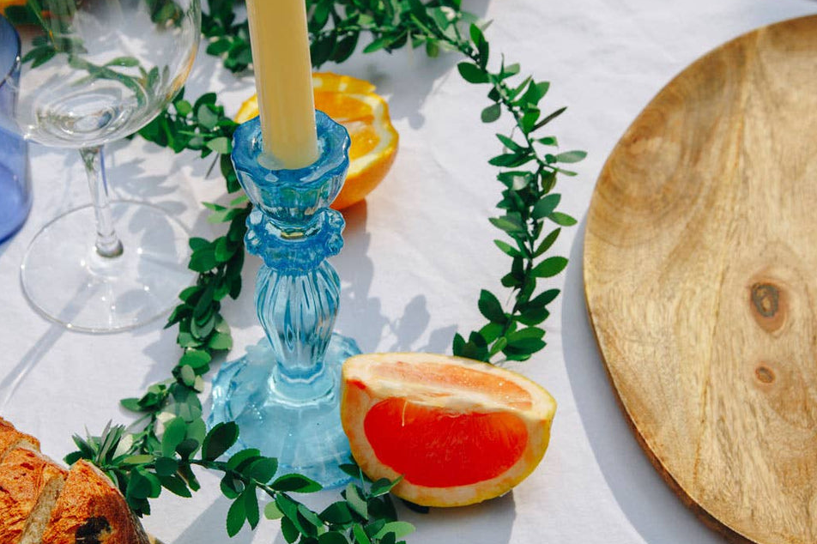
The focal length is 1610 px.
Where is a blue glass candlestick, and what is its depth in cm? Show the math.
Pixel: (293, 311)
Opposite edges: (290, 471), (317, 111)
Size in pixels = sqrt((317 - 290)**2 + (471 - 111)**2) = 361 px
Actual size ~ 15.4 cm
Distance from the camera = focal length * actual size / size in pixels = 1610 * 15.4 / 361 = 68.7 cm
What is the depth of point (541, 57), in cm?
89.1
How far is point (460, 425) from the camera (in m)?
0.672
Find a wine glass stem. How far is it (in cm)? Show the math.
Pixel: (100, 202)
Opposite edges: (91, 147), (111, 256)
Size in pixels = sqrt((111 - 91)**2 + (256 - 147)**2) = 111 px
Actual size ~ 5.2 cm
Distance from the camera = focal length * actual size / size in pixels = 1610 * 5.2 / 111 = 75.4 cm
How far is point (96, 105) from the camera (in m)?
0.684
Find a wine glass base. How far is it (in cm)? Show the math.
Pixel: (106, 279)
Opposite edges: (22, 284), (188, 253)
Size in pixels = sqrt((188 - 22)**2 + (284 - 253)**2) = 169 px
Actual size ~ 8.1 cm
Distance from the camera = focal length * actual size / size in pixels = 1610 * 8.1 / 169 = 77.2 cm
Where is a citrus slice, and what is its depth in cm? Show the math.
Pixel: (444, 425)
Opposite edges: (340, 405), (547, 445)
Size in pixels = sqrt((547 - 340)**2 + (445 - 405)**2) = 211 px
Actual size ~ 8.9 cm
Distance from the camera = focal length * actual size / size in pixels = 1610 * 8.9 / 211 = 67.9 cm
